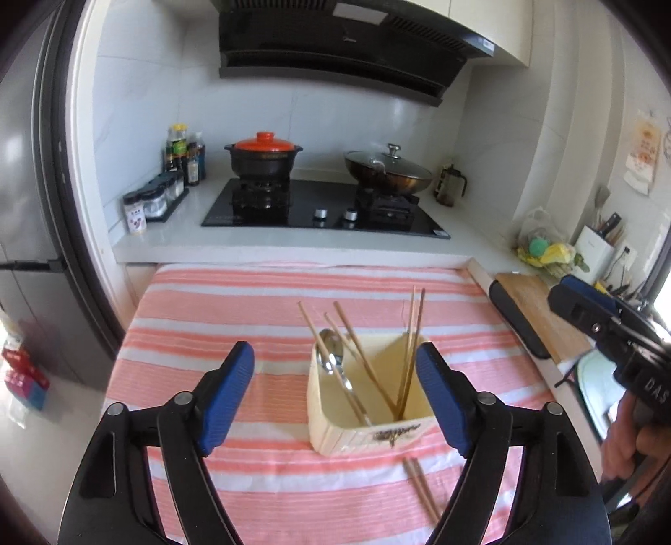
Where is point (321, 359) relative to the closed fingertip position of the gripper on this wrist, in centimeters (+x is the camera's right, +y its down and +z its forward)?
(-1.4, 6.4, 16.8)

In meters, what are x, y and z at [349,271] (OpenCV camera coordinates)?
(0.041, -0.016, 0.644)

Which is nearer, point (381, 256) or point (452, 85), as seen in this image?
point (381, 256)

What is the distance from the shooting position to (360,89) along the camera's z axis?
855 mm

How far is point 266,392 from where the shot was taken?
0.36m

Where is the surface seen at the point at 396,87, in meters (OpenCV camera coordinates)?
(0.246, -0.739, 0.790)

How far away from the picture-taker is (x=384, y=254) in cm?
65.4

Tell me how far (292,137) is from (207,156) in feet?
1.20

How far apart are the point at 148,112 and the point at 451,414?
976mm

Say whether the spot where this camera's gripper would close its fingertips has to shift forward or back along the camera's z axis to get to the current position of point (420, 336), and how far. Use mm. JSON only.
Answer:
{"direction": "forward", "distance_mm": 211}

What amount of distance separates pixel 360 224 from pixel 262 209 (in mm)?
294

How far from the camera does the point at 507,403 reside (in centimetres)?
37.6

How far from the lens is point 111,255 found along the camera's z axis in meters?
0.49

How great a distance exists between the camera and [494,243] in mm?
839

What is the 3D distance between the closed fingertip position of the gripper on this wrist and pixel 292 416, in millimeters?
271

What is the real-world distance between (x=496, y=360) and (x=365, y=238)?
45.0 cm

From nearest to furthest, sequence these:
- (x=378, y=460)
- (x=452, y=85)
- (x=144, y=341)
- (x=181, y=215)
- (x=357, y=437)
(x=357, y=437), (x=378, y=460), (x=144, y=341), (x=181, y=215), (x=452, y=85)

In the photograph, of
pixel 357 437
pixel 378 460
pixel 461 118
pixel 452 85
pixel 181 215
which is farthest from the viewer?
pixel 461 118

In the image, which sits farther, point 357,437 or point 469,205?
point 469,205

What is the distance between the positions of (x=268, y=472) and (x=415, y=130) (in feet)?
4.13

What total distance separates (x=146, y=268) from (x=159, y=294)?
0.16m

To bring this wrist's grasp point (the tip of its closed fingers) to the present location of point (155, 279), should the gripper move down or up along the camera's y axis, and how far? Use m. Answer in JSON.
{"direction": "up", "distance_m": 0.029}

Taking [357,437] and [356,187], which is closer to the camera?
[357,437]

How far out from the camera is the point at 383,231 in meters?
0.73

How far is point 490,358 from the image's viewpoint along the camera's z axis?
18.32 inches

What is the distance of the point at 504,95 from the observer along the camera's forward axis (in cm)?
66.3

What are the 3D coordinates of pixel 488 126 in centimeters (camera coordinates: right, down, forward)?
(64.9, -63.1, 80.1)
